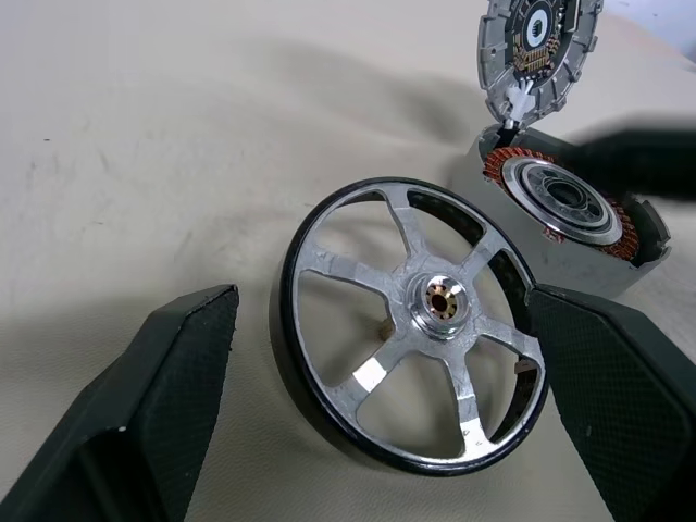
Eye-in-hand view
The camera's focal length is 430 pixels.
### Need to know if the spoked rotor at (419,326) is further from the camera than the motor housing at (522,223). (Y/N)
N

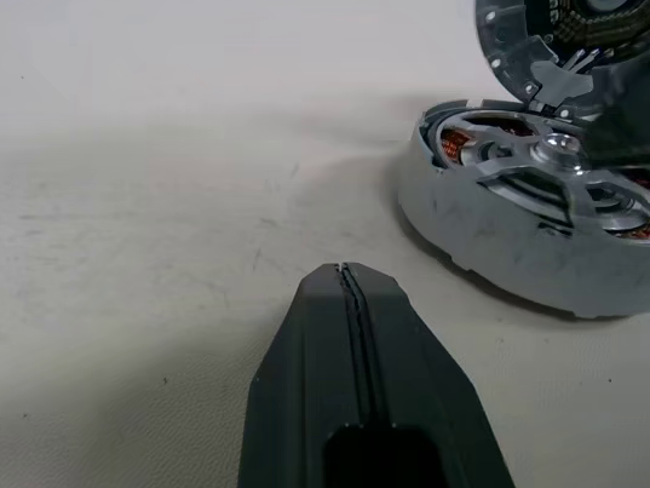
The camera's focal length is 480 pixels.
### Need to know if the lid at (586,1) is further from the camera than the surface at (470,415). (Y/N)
Y

